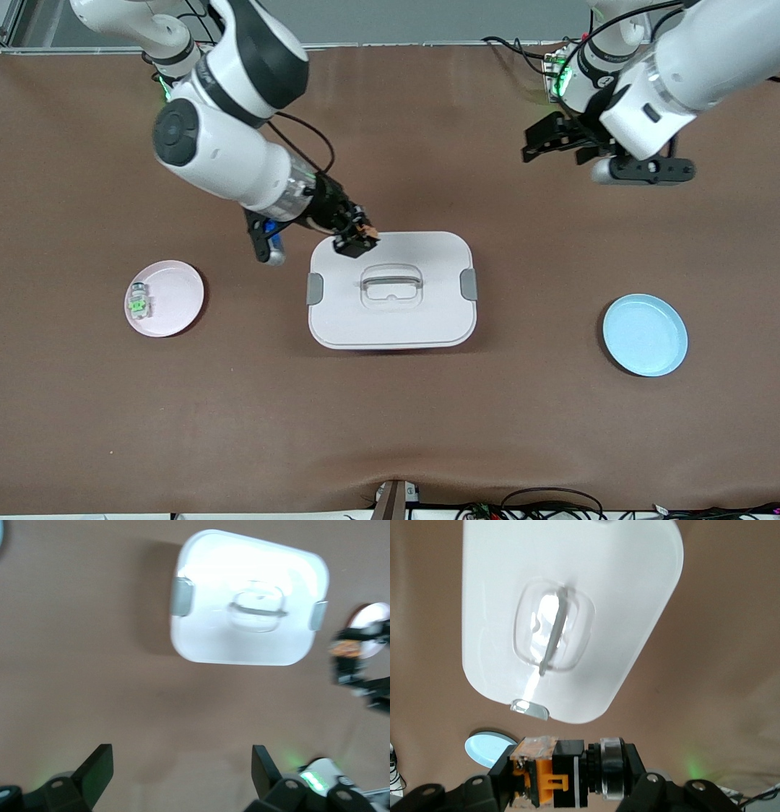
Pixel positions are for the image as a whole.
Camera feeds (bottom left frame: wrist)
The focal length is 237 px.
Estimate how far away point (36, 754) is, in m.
0.580
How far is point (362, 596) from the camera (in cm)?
74.0
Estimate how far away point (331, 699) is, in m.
0.849
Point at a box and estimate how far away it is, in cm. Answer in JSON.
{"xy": [201, 636], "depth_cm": 45.0}
